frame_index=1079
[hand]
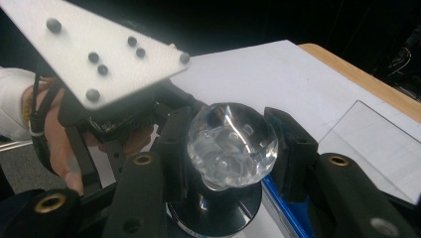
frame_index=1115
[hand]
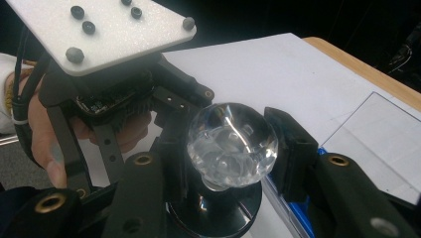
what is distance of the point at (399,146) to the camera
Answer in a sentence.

As far as I can tell, the point at (399,146) is 0.291 meters from the camera.

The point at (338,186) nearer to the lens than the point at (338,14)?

Yes.

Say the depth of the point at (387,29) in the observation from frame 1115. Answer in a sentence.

From the lens, the point at (387,29) in the observation from frame 1115 is about 1.246 meters away.

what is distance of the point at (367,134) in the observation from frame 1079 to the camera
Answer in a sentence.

Measured from the camera, the point at (367,134) in the observation from frame 1079 is 0.242 meters away.

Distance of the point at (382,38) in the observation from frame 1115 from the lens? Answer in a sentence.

In camera coordinates, the point at (382,38) in the observation from frame 1115 has a depth of 1.286 meters.

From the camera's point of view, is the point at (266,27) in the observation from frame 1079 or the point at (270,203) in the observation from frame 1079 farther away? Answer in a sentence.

Of the point at (270,203) in the observation from frame 1079 and the point at (266,27) in the observation from frame 1079, the one sitting further away is the point at (266,27) in the observation from frame 1079.

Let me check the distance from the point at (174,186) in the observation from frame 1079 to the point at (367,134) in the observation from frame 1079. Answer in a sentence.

The direct distance between the point at (174,186) in the observation from frame 1079 and the point at (367,134) in the observation from frame 1079 works out to 0.252 meters.

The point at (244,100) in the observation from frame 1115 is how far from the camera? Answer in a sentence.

From where the picture was taken, the point at (244,100) in the observation from frame 1115 is about 0.344 meters away.

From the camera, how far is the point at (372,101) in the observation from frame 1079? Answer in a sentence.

The camera is separated from the point at (372,101) in the observation from frame 1079 by 0.387 meters.

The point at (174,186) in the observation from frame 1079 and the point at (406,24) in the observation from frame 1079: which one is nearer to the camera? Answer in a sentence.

Comparing the point at (174,186) in the observation from frame 1079 and the point at (406,24) in the observation from frame 1079, the smaller distance from the camera belongs to the point at (174,186) in the observation from frame 1079.

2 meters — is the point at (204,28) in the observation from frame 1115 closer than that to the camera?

Yes.

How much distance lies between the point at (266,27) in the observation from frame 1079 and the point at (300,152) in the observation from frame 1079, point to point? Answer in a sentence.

Measured point to point, the point at (266,27) in the observation from frame 1079 and the point at (300,152) in the observation from frame 1079 are 1.394 meters apart.

